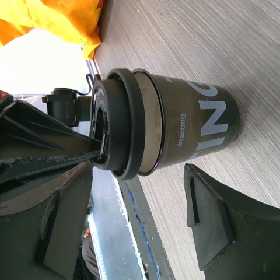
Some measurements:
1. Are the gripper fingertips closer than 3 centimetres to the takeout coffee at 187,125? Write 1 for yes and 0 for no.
0
